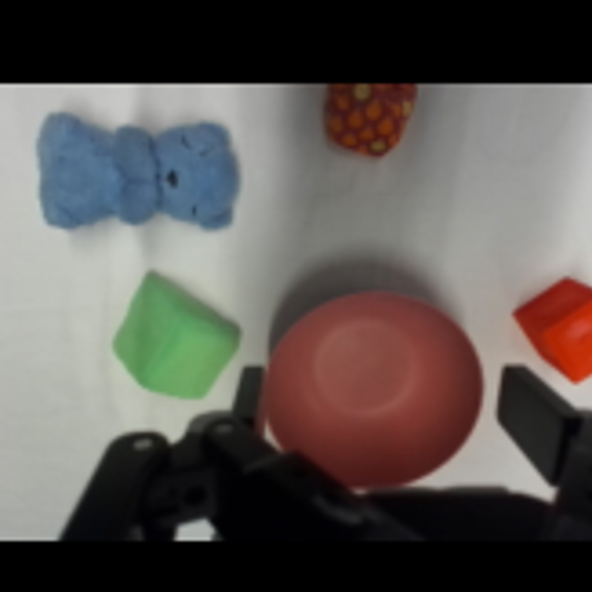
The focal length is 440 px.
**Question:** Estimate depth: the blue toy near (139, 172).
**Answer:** 0.316 m

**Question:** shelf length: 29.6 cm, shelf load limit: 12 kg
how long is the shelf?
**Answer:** the shelf is 29.6 cm long.

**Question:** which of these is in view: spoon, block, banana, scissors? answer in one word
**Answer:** block

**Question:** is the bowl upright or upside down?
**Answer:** the bowl is upside down.

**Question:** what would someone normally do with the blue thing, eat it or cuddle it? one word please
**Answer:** cuddle

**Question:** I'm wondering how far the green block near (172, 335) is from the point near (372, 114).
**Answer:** 0.225 m

